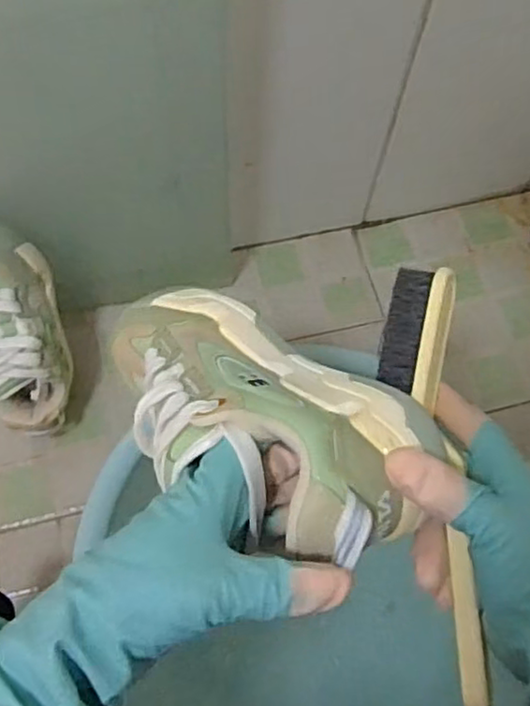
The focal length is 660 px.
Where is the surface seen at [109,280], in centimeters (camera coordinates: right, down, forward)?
(-18.6, -8.7, 78.9)

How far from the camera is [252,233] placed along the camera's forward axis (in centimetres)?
85.0

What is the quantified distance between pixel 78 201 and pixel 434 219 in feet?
1.666

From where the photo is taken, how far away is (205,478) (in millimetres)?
308

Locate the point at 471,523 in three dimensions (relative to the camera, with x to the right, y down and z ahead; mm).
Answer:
(98, 81, 312)

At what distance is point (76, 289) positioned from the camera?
781mm

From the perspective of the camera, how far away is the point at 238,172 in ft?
2.425

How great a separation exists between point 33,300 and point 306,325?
0.365m

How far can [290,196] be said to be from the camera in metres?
0.818

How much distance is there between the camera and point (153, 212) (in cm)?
74.3

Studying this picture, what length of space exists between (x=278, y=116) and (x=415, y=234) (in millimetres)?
291

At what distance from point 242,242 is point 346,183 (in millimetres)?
152

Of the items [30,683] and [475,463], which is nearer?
[30,683]

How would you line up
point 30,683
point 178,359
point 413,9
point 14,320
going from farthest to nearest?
point 14,320
point 413,9
point 178,359
point 30,683

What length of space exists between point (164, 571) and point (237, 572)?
0.102ft

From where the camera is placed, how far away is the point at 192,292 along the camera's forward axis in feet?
1.446

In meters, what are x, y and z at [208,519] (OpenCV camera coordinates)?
(-0.025, 0.074, 0.295)

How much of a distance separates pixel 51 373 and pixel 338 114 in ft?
1.378

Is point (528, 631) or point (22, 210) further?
point (22, 210)

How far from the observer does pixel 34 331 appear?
0.689m

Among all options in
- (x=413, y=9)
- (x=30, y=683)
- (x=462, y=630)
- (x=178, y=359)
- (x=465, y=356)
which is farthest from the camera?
(x=465, y=356)

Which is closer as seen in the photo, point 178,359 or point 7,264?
point 178,359

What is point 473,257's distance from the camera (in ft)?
2.912
